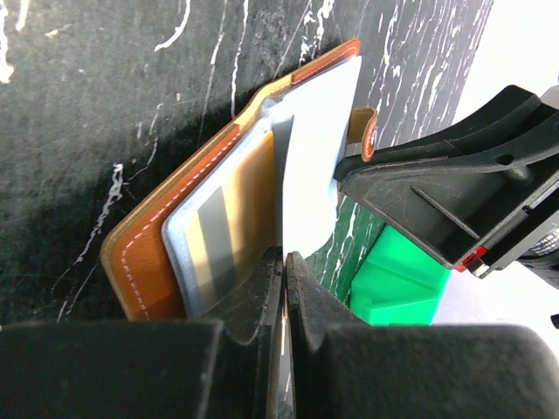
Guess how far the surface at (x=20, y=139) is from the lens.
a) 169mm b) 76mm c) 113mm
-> b) 76mm
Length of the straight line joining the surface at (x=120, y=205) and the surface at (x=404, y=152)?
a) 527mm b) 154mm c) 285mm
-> b) 154mm
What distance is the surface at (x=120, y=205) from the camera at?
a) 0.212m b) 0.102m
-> b) 0.102m
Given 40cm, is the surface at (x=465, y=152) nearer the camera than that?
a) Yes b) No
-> a) Yes
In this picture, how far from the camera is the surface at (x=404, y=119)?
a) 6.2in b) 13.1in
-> b) 13.1in
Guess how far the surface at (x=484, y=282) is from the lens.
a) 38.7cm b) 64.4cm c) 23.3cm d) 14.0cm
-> b) 64.4cm
